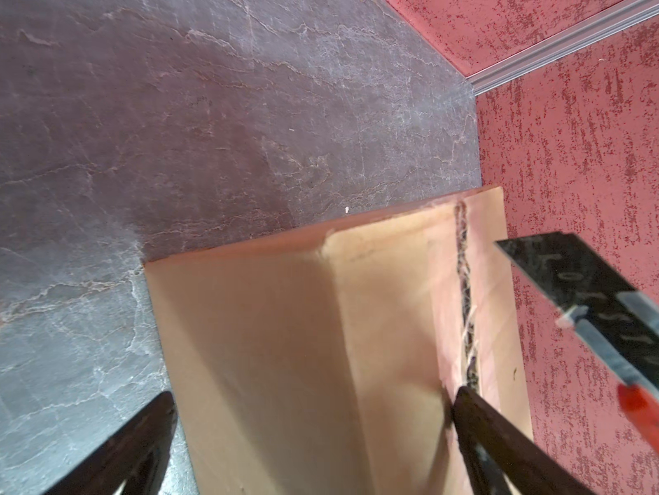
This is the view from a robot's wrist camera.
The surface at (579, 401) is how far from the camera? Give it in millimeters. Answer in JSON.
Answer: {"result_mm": 577}
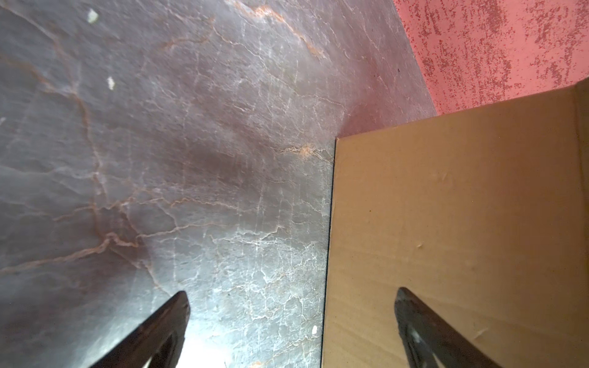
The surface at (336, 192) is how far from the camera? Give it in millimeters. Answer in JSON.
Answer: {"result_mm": 221}
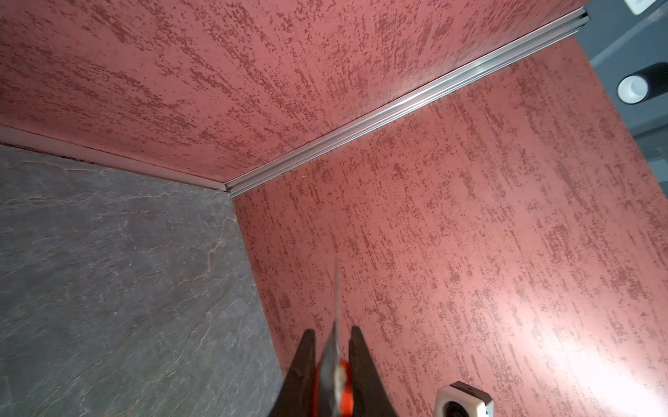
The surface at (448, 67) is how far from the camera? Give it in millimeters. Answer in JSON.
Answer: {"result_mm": 543}
